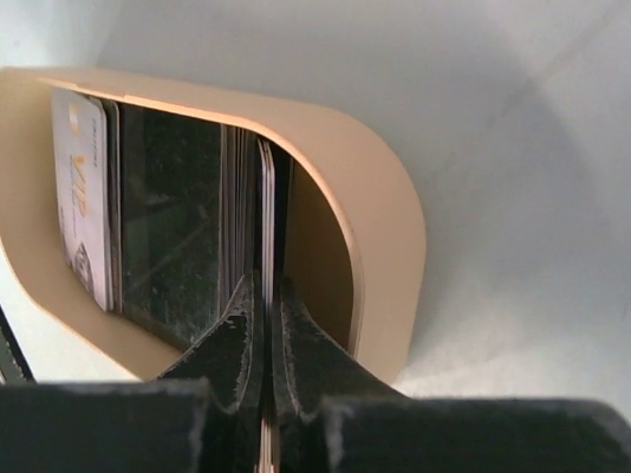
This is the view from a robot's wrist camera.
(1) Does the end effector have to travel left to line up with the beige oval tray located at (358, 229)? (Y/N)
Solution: N.
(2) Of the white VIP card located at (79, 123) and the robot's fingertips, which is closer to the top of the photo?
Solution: The white VIP card located at (79, 123).
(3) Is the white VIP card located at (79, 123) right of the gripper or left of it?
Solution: Left.
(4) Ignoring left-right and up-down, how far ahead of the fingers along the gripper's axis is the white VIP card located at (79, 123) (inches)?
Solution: 2.9 inches.
